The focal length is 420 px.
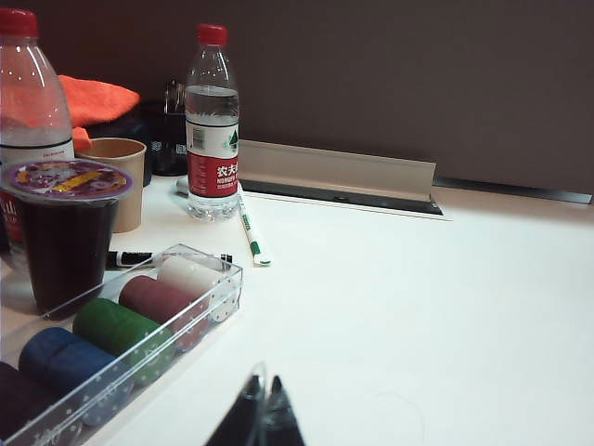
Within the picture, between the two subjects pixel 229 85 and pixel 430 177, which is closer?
pixel 229 85

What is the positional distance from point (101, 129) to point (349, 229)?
1.107 feet

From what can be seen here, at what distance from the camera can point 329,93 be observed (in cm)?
68.6

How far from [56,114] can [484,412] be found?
409 millimetres

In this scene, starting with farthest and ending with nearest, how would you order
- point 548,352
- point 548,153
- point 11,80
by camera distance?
point 548,153
point 548,352
point 11,80

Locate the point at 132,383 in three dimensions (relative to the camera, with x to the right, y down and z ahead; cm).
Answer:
(-11.3, 10.4, 27.7)

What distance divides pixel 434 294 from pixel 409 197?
0.925ft

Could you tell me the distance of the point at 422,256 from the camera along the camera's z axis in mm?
513

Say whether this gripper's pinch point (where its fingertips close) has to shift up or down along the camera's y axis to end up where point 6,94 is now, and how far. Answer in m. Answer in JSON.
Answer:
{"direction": "up", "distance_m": 0.139}

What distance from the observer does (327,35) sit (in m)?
0.646

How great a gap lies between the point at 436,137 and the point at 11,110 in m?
0.591

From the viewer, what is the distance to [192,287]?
1.146ft

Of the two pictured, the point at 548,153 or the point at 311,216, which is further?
the point at 548,153

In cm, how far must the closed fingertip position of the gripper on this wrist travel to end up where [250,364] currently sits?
24.2

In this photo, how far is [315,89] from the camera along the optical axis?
68.5 cm

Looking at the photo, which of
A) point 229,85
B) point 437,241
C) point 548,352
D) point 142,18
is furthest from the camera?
point 142,18

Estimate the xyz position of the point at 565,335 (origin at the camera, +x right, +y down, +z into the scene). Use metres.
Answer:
(0.247, 0.106, 0.401)

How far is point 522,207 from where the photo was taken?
2.329 ft

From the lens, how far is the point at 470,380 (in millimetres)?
335

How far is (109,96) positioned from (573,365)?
2.036ft

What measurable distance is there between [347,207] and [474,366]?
325 millimetres

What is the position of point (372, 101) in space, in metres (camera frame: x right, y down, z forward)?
(0.111, -0.199, 0.688)

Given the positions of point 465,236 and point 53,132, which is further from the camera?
point 465,236

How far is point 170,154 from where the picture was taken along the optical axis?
2.223 feet

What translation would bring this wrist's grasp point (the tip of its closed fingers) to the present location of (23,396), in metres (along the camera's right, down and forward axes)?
(-0.147, 0.058, 0.139)

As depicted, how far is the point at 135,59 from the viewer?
2.237 feet

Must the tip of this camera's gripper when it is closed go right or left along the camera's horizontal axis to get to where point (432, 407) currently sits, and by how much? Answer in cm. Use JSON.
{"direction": "right", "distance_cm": 10.1}
